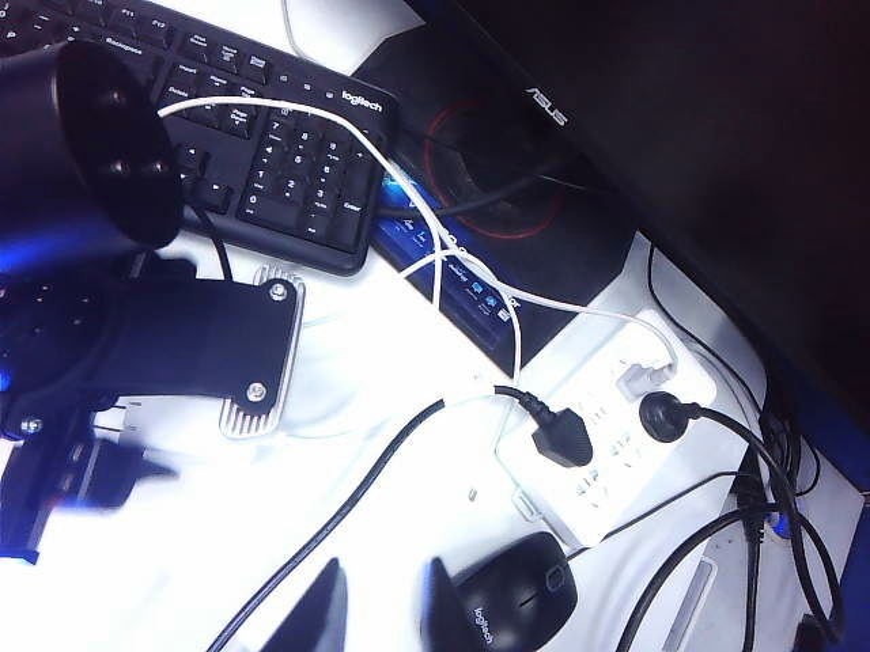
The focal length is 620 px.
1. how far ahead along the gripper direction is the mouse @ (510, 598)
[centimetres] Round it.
17 centimetres ahead.
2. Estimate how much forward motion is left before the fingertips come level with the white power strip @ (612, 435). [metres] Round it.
0.27 metres or so.
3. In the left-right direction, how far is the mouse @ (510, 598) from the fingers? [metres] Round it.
I'd say 0.05 metres to the right.
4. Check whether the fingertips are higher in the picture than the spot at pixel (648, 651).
Yes.
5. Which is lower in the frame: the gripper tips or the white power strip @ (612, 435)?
In the frame, the gripper tips appear lower than the white power strip @ (612, 435).
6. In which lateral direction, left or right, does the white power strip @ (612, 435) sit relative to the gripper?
Hmm, right.
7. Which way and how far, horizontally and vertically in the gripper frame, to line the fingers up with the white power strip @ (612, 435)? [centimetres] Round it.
Move the gripper 12 centimetres to the right and 21 centimetres down.
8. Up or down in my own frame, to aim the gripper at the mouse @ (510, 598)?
For pointing at the mouse @ (510, 598), the required vertical shift in the end effector's frame is down.
